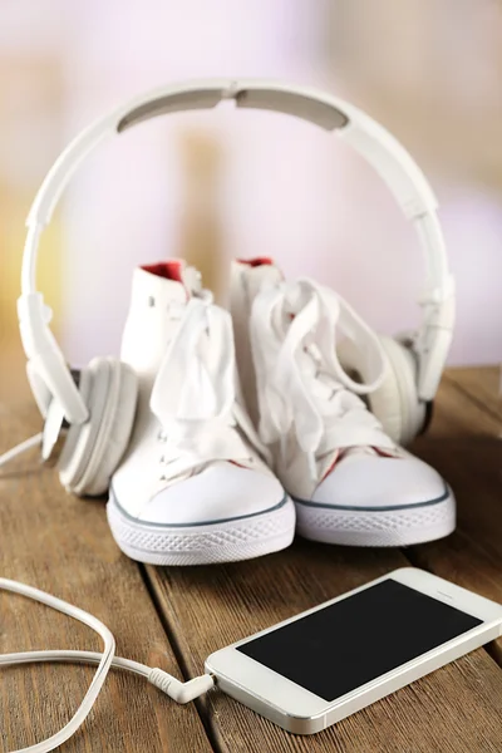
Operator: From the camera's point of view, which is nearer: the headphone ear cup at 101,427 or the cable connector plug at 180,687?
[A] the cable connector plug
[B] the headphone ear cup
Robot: [A] the cable connector plug
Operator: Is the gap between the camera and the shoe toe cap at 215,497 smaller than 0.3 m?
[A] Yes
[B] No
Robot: [B] No
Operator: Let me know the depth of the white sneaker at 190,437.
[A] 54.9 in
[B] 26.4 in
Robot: [B] 26.4 in
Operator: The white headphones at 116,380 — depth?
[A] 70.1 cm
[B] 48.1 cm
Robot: [A] 70.1 cm
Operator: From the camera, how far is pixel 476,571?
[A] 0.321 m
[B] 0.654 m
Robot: [B] 0.654 m
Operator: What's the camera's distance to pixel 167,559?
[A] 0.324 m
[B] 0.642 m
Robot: [B] 0.642 m
